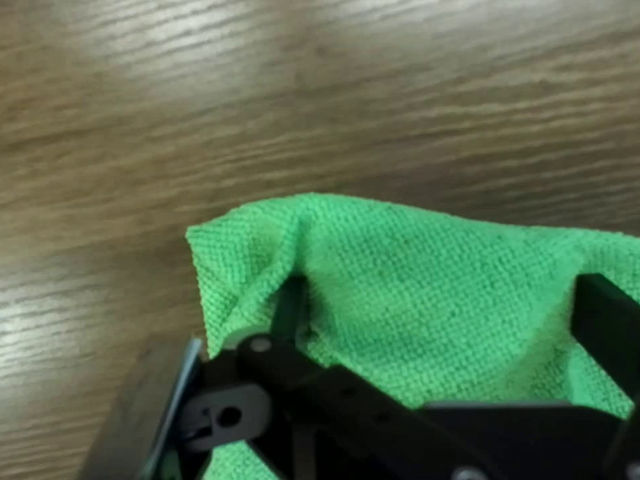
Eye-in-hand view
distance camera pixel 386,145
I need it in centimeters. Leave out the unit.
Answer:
16.1
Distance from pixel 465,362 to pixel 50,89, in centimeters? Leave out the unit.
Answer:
16.3
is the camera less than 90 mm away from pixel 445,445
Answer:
Yes.
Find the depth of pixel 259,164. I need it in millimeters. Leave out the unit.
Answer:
168
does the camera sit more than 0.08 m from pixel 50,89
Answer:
Yes.
